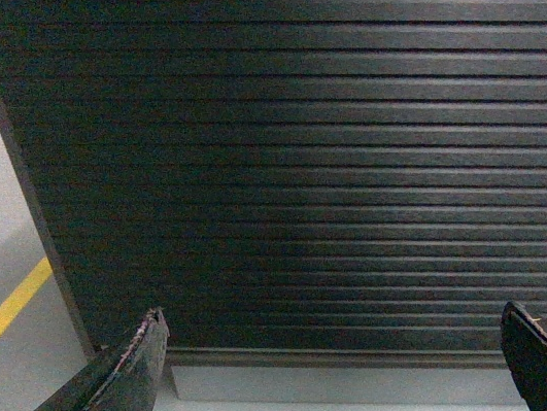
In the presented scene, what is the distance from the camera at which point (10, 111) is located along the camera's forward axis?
1.385 ft

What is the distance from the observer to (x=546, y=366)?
7.8cm

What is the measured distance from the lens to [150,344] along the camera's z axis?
9.1 cm

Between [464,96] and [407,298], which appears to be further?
[407,298]

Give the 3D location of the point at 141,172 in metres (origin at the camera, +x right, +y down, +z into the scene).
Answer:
(-0.138, -0.035, 0.445)

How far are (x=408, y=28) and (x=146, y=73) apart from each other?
242mm

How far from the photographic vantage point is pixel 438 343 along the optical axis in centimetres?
53.8

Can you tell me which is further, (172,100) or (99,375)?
(172,100)

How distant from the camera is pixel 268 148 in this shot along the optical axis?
16.65 inches

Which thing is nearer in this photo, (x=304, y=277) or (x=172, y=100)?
(x=172, y=100)

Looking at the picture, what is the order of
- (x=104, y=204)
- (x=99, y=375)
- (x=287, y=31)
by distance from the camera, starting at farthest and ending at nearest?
(x=104, y=204) > (x=287, y=31) > (x=99, y=375)

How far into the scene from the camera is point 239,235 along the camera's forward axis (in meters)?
0.474

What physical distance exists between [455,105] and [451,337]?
31.4 cm

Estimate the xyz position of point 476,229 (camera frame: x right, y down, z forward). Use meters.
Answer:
(0.228, 0.026, 0.450)

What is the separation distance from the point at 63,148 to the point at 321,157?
0.266 meters

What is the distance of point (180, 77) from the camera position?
397mm

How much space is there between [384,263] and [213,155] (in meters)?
0.231

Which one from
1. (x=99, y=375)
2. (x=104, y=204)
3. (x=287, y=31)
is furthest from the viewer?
(x=104, y=204)

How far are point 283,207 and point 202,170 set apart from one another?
9.5 centimetres

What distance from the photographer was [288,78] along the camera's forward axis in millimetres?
389

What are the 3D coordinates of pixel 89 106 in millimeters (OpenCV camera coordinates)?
(-179, -96, 415)

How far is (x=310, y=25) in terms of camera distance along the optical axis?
36.7cm

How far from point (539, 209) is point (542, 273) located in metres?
0.092
